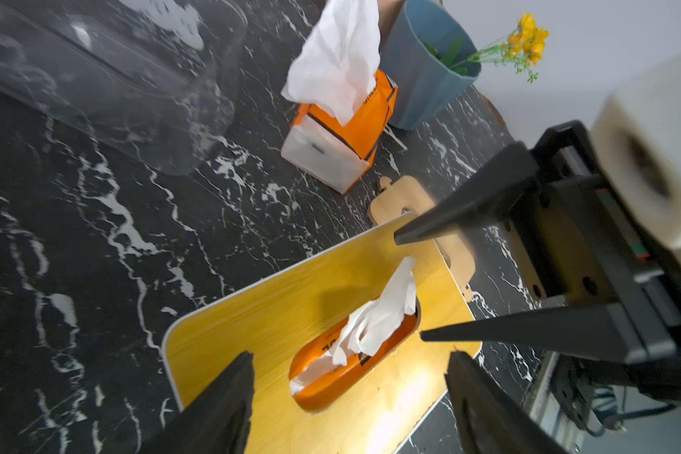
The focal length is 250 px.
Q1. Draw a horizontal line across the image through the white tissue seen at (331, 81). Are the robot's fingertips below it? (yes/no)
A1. Yes.

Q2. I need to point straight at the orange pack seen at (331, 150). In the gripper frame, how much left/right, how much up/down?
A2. To line the gripper up with the orange pack seen at (331, 150) in its own frame, it should move 26 mm to the left and 29 mm up.

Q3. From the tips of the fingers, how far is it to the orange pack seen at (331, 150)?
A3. Something like 218 mm.

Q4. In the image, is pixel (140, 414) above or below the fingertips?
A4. In the image, pixel (140, 414) is below the fingertips.

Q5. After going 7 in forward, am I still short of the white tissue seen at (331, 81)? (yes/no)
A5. Yes

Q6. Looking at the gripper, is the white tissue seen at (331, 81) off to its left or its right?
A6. Left, no doubt.

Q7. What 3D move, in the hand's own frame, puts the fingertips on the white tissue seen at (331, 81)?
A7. You'd move 25 mm to the left, 92 mm up and 241 mm forward.

